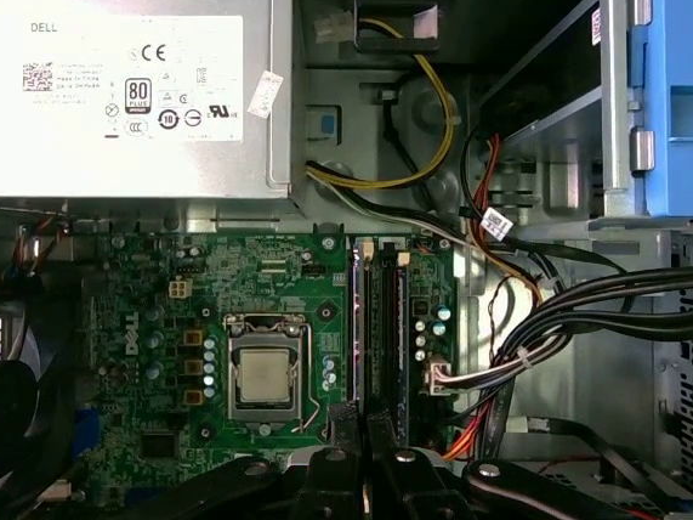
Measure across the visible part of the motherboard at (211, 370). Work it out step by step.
True size ≈ 20.5 cm
Endpoints: (91, 372), (422, 369)
Size in pixels = √((422 − 91)² + (372 − 369)²) = 331 px
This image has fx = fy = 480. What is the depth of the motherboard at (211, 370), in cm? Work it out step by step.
Distance = focal length × true size / size in pixels = 480 × 20.5 / 331 = 29.7 cm
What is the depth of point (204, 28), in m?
0.16
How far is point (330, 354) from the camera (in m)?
0.30
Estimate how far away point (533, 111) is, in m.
0.23
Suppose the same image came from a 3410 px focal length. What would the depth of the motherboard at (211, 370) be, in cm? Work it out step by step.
Distance = focal length × true size / size in pixels = 3410 × 20.5 / 331 = 211.2 cm
